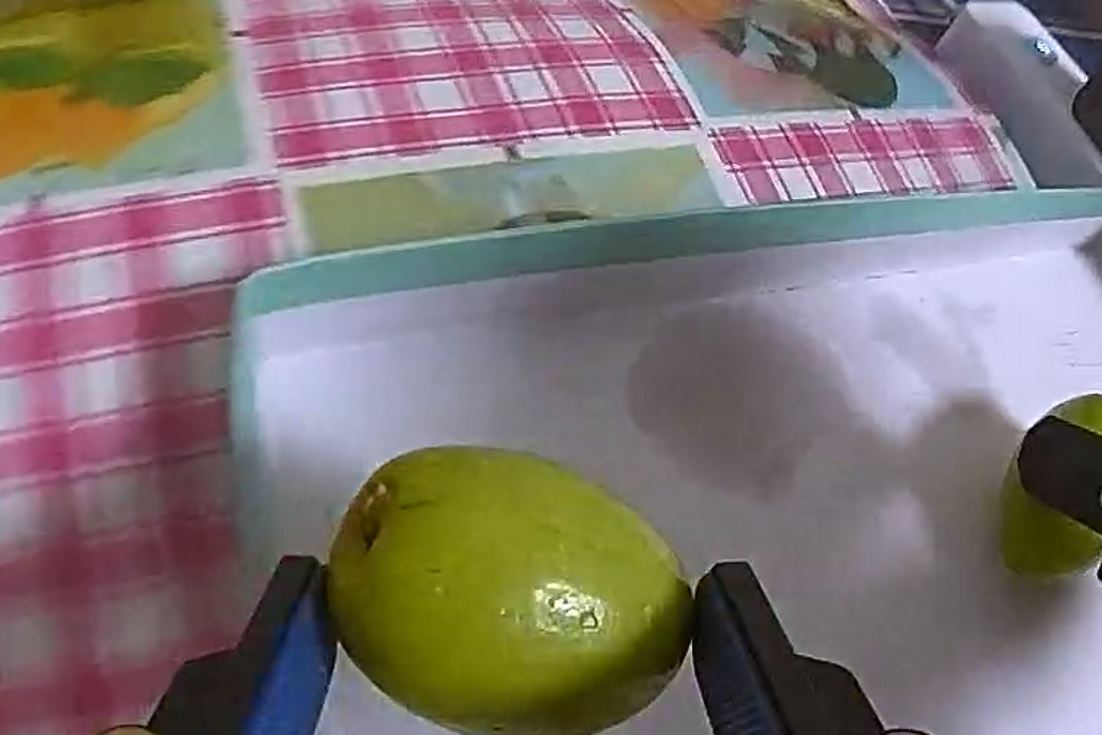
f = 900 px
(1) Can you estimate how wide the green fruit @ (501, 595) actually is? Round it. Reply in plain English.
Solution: The physical width of the green fruit @ (501, 595) comes out to 5cm.
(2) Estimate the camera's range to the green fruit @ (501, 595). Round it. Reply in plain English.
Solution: Relative to the camera, the green fruit @ (501, 595) sits at a depth of 10cm.
